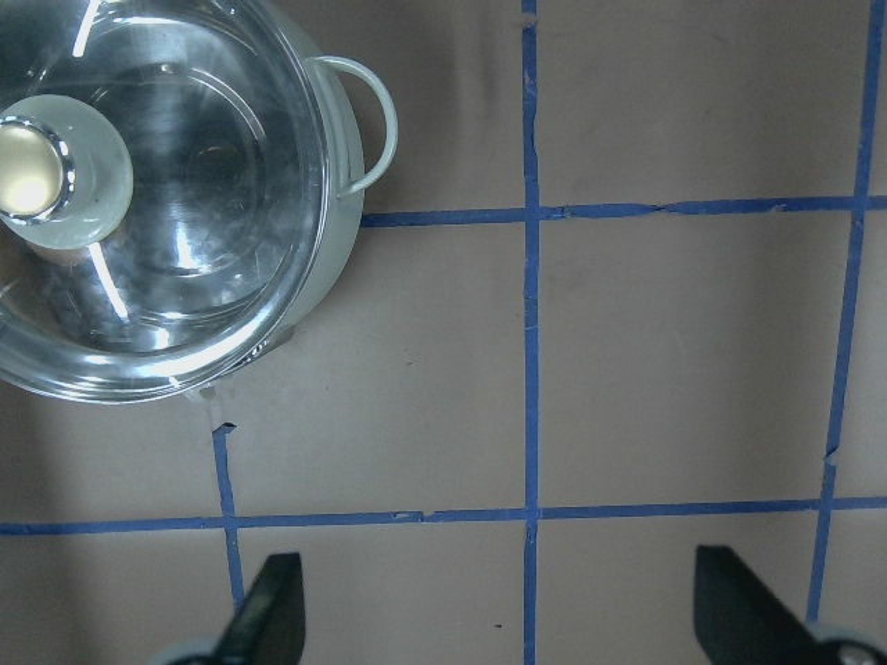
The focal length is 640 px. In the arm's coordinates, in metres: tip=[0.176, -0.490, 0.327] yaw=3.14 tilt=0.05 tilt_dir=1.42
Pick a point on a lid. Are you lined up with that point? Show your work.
Lid: at (164, 169)
Spot straight below the gripper: (466, 338)
Offset right in the image ≈ -0.198 m
Offset up in the image ≈ 0.125 m
Image right, in the arm's axes = (cos(yaw), sin(yaw)) = (cos(3.14), sin(3.14)) = (-1.000, 0.002)
Image up, in the arm's axes = (-sin(yaw), cos(yaw)) = (-0.002, -1.000)
Move = offset right × image right + offset up × image up = -0.198 × (-1.000, 0.002) + 0.125 × (-0.002, -1.000) = (0.198, -0.125) m
Target = tip + move = (0.176, -0.490) + (0.198, -0.125) = (0.374, -0.615) m
Distance to move = √(0.198² + (-0.125)²) = 0.234 m
Lined up (within 0.02 m)? 0.234 ≥ 0.02, so no
